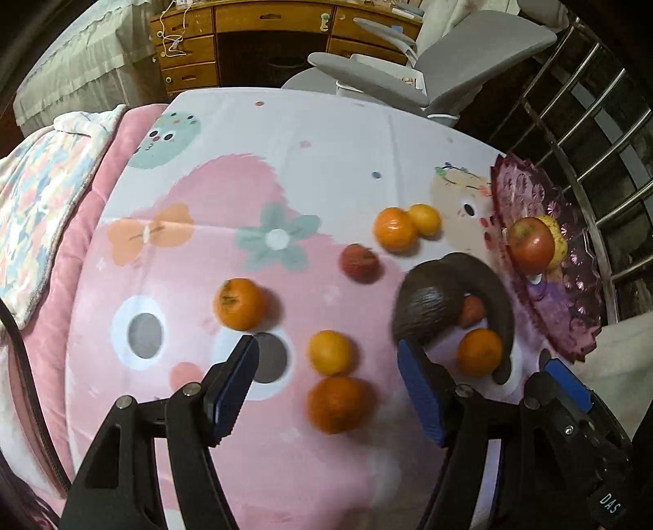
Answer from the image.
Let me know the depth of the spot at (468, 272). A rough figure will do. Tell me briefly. Close to 22 centimetres.
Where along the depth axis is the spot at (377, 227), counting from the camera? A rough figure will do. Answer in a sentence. It's 21 centimetres away.
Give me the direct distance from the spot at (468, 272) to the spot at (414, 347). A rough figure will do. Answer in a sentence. I get 15 centimetres.
